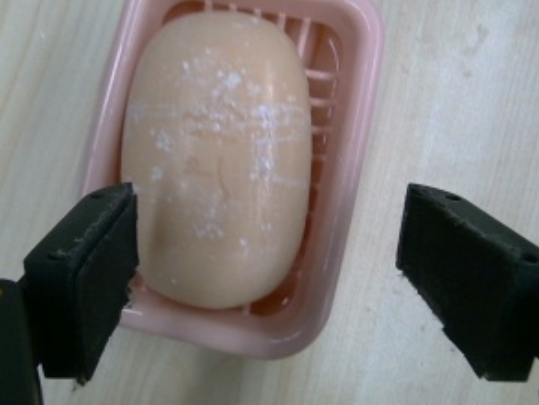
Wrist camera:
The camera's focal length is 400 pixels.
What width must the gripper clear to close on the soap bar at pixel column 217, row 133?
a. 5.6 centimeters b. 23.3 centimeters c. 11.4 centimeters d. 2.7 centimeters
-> a
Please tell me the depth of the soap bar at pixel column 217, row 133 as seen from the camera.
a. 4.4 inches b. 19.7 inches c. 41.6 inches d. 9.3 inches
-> a
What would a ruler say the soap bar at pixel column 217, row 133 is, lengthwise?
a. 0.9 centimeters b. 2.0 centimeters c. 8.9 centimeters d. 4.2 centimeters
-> c
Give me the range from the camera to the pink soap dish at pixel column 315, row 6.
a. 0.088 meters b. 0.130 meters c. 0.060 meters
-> b
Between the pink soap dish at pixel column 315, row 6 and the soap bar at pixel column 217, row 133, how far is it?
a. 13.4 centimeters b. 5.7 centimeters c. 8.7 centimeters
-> b
